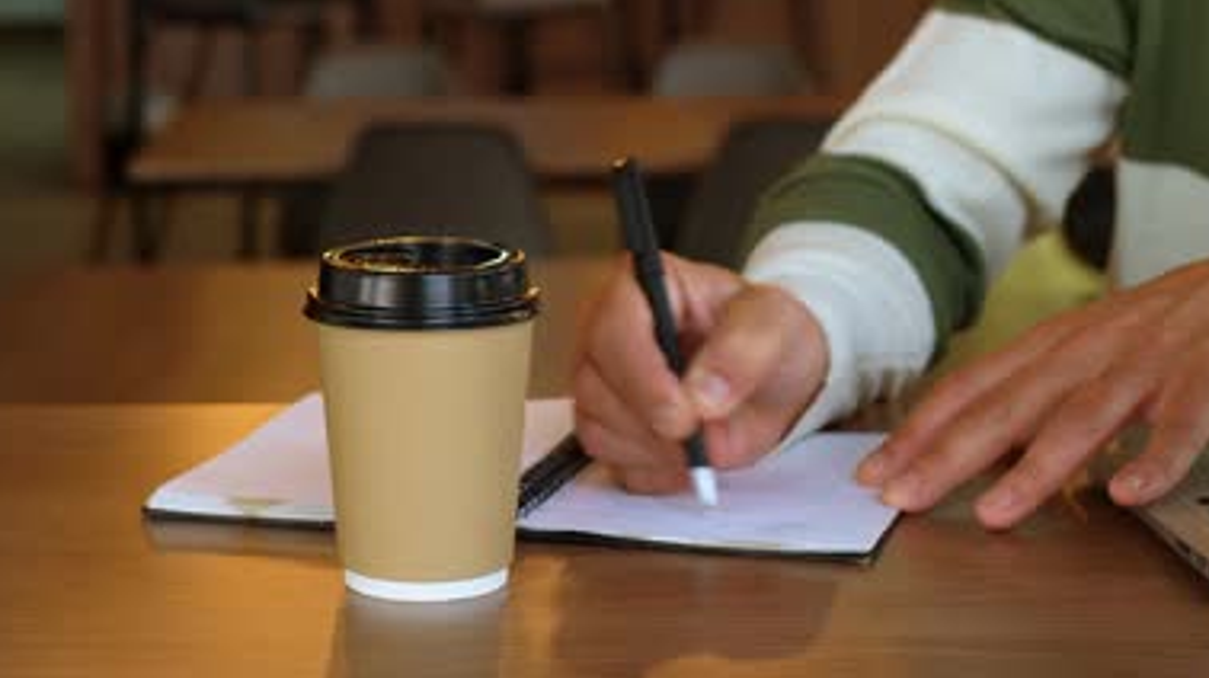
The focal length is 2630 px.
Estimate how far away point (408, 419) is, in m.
1.017
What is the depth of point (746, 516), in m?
1.188
